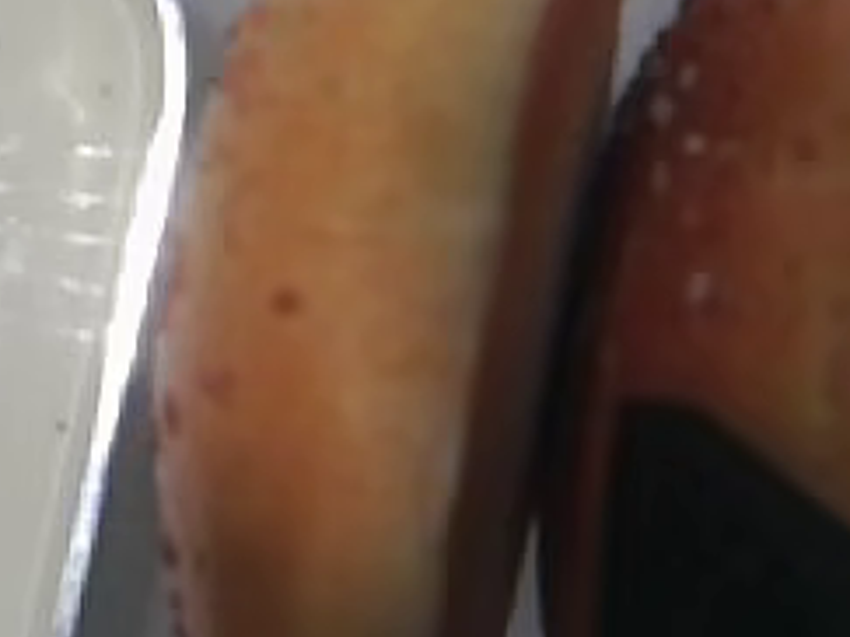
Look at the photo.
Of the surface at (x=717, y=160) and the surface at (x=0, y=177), the surface at (x=717, y=160) is higher.
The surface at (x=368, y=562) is 103 mm above the table.
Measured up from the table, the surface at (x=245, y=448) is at 101 mm.
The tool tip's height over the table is 96 mm.
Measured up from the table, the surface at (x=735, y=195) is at 84 mm.
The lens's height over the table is 216 mm.
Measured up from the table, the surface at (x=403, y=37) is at 100 mm.
